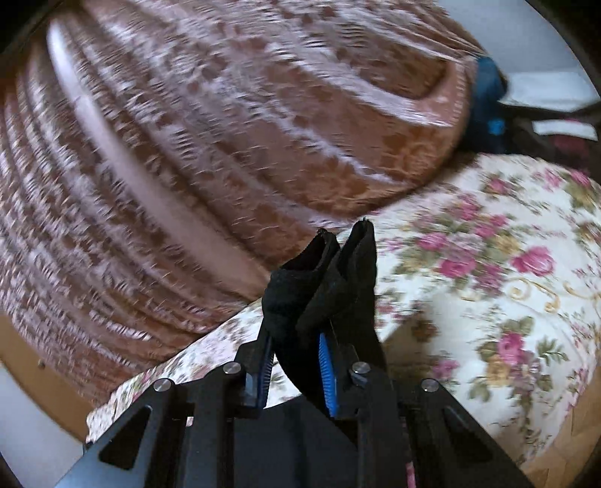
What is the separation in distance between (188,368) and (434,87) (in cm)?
98.3

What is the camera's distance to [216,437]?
0.05 metres

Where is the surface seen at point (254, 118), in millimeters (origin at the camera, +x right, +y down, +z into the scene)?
(-91, -322, 439)

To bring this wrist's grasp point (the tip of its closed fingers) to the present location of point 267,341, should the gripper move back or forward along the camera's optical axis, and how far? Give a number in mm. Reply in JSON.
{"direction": "back", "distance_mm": 27}

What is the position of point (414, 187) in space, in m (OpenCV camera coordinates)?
(0.309, -0.194, 0.520)

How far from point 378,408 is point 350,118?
483 millimetres

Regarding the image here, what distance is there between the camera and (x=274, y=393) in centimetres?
32.0

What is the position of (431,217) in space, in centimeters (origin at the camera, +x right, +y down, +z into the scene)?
(28.2, -9.2, 41.7)

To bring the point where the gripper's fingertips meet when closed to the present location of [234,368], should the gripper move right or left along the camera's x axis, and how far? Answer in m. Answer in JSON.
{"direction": "left", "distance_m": 0.024}

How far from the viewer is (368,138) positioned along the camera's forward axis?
1.403ft

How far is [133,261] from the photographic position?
0.52m

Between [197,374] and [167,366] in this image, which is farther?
[167,366]

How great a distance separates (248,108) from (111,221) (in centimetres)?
42.8

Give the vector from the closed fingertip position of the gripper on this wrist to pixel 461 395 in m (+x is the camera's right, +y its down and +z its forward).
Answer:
(0.165, 0.098, 0.029)

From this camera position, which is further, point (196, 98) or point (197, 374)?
point (197, 374)

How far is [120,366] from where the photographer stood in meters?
0.63

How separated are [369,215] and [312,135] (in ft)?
0.86

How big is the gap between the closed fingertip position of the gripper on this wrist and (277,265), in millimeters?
513

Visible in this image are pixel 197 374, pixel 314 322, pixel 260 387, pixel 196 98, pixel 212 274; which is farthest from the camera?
pixel 212 274

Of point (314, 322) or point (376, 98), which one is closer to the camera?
point (314, 322)

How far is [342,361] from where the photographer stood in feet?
0.27

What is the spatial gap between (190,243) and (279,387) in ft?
1.22

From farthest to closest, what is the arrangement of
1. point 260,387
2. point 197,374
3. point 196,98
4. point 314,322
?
point 197,374
point 196,98
point 314,322
point 260,387

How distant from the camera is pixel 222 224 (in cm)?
54.2

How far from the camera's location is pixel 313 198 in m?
0.60

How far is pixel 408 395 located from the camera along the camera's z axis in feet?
0.21

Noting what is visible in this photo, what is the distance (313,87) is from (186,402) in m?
0.49
